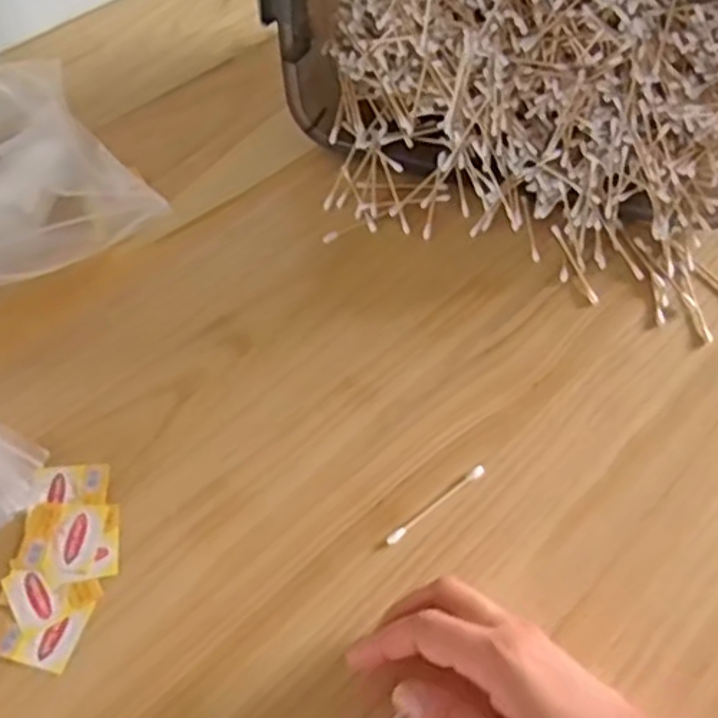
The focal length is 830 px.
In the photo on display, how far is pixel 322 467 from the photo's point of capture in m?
0.515

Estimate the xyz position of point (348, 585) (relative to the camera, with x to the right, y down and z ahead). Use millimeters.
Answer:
(-5, 126, 475)

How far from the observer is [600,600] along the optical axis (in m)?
0.461

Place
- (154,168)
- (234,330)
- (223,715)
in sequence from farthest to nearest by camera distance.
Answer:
(154,168)
(234,330)
(223,715)

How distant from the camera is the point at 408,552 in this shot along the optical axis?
19.00 inches

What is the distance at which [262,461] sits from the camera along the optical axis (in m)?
0.519

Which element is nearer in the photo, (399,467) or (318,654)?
(318,654)

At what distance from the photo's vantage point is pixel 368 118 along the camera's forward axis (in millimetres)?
655

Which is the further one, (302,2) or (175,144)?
(175,144)

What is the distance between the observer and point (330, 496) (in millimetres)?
505

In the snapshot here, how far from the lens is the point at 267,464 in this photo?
0.518m

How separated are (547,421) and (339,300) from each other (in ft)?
0.548

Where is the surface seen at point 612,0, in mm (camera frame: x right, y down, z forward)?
(179, -253, 556)

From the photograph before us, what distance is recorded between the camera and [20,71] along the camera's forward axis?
671mm

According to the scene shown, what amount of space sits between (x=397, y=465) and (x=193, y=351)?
15.9 cm

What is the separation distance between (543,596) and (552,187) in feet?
0.986

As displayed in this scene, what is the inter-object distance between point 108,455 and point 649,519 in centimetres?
33.0

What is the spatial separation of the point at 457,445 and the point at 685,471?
14.3cm

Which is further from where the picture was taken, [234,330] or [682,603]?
[234,330]

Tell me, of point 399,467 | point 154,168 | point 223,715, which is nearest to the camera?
point 223,715

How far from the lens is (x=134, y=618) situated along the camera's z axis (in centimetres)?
47.5

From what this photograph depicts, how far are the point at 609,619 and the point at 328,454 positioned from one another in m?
0.190

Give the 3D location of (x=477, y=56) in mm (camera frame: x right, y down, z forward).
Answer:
(86, -220, 584)
